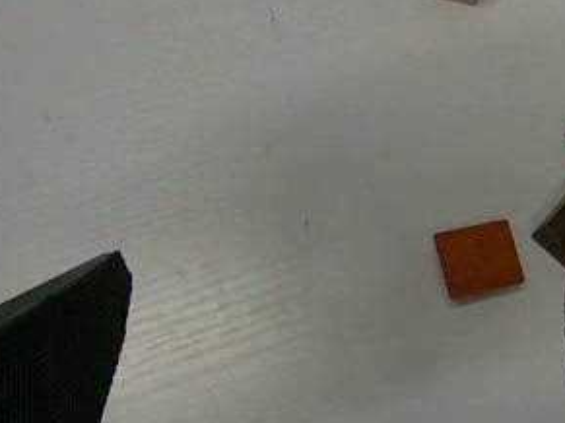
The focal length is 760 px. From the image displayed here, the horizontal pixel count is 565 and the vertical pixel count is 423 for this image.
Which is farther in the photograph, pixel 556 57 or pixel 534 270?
pixel 556 57

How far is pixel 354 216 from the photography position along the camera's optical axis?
13.84 inches

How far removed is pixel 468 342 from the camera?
33.6 cm

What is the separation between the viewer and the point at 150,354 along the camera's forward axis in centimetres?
33.8

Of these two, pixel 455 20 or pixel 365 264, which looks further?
pixel 455 20

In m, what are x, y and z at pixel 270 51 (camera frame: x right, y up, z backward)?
(-0.005, 0.078, -0.373)

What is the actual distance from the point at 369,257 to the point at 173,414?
108 mm

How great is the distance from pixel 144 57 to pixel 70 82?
36 mm

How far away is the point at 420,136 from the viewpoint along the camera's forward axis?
0.361m

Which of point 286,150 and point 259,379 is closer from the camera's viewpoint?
point 259,379

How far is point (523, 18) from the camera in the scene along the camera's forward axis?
1.235 ft

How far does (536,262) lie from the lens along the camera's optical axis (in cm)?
34.5

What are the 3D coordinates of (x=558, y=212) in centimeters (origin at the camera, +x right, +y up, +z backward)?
(12.1, 0.0, -32.3)

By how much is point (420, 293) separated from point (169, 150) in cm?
13.3

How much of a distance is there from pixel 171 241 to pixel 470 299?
0.451 feet

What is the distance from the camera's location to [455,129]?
1.187ft

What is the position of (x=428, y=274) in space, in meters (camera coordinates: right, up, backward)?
(0.067, -0.029, -0.344)

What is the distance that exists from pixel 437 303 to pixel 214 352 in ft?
0.332

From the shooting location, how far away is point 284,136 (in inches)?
14.24

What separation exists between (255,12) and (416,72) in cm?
8.5

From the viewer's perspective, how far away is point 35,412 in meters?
0.117
